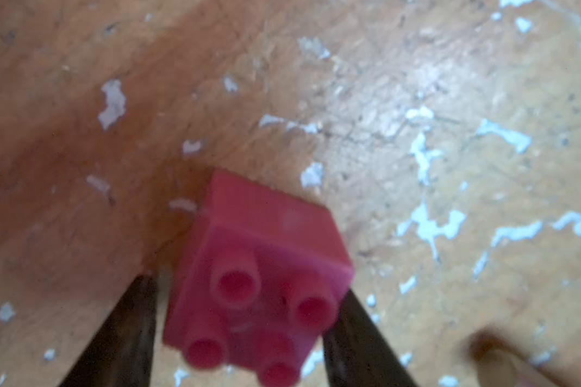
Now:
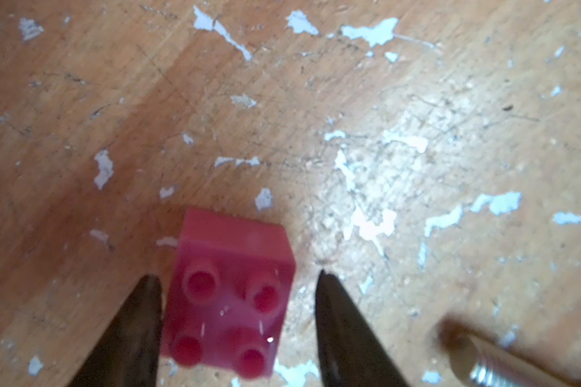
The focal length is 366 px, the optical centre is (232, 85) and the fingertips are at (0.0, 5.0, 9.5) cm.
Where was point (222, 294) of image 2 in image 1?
[260, 298]
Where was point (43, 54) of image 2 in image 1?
out of view
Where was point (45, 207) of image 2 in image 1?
[30, 139]
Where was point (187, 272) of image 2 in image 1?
[218, 267]
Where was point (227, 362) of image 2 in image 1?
[251, 370]
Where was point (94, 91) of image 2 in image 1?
out of view
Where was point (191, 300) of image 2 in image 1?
[220, 300]
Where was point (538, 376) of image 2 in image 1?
out of view
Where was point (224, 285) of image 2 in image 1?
[264, 288]
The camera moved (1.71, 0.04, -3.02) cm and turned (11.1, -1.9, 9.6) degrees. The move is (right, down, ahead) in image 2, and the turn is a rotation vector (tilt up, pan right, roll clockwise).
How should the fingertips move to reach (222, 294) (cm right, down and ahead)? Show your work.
In image 1: (260, 298)
Lens distortion: small
With the camera's turn undone = (260, 298) rotated by (-11.1, 1.9, -9.6) degrees = (324, 397)
Shift in y = 397 − 294 = 103 px
Pixels from centre = 397 − 85 = 312 px
Depth = (focal length × move down − pixels from centre × move ahead) / shift = (366 × 0.04 − 312 × (-3.02)) / 103 = (14.64 − (-942.24)) / 103 = 956.88 / 103 = 9.3 cm
Right of the camera ≈ -0.2 cm
Down from the camera ≈ 5.0 cm
Offset = (right, down, depth) − fingertips = (-0.2, 5.0, 9.3) − (0.0, 5.0, 9.5) = (-0.2, 0.0, -0.2) cm
Between the fingers? yes
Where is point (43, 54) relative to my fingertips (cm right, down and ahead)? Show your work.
In image 1: out of view, so can't triangulate
Depth by eye ≈ 10.8 cm
Right of the camera = (x − centre x) × depth / focal length = (43 − 232) × 10.8 / 366 = -5.6 cm
Down from the camera = (y − centre y) × depth / focal length = (54 − 85) × 10.8 / 366 = -0.9 cm
Offset = (right, down, depth) − fingertips = (-5.6, -0.9, 10.8) − (0.0, 5.0, 9.5) = (-5.6, -5.9, 1.3) cm
Between the fingers? no
